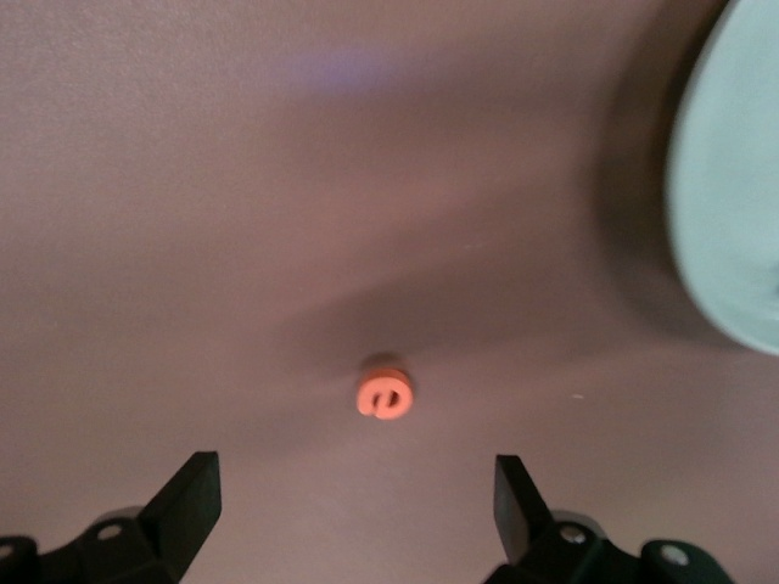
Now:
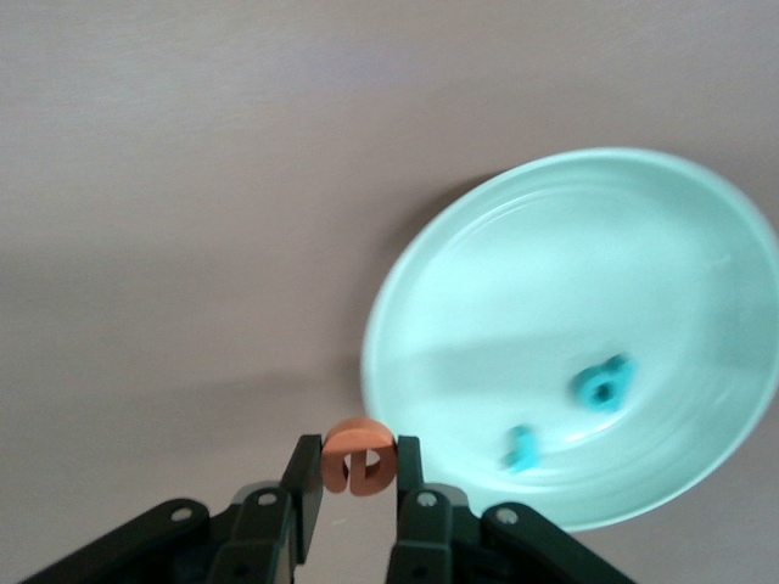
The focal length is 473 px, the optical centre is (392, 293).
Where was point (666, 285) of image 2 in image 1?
out of view
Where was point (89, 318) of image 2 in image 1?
[270, 189]
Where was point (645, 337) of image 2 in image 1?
out of view
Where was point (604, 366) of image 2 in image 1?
out of view
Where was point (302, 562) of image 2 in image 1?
on the gripper
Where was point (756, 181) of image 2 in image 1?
out of view
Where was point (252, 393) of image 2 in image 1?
[483, 253]
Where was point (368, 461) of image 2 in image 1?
moved
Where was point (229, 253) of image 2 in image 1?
[451, 56]
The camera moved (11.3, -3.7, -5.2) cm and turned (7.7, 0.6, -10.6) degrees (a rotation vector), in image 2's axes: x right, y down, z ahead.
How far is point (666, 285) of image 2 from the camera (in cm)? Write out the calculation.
Same point in image 1: out of view, so can't triangulate
Depth by eye ≈ 23.1 cm
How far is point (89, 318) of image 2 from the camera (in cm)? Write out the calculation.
Same point in image 1: (270, 189)
Lens distortion: small
Without the rotation = (270, 189) rotated by (-7.7, -0.6, 10.6) degrees = (283, 233)
Disparity in x = 283 - 89 = 194 px
Pixels from centre = 283 - 392 = -109 px
Depth = (focal length × move right - pixels from centre × move ahead) / disparity = (473 × 11.3 - (-109) × (-5.2)) / 194 = (5344.9 - 566.8) / 194 = 4778.1 / 194 = 24.6 cm
